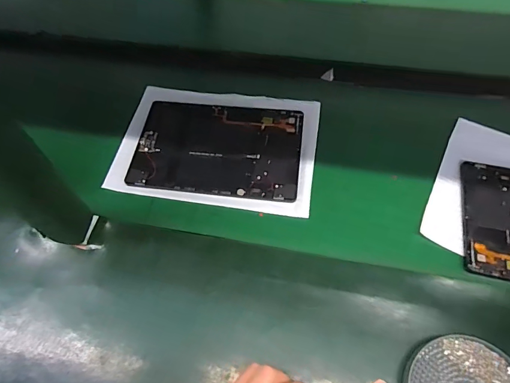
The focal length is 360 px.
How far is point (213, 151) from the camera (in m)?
0.518
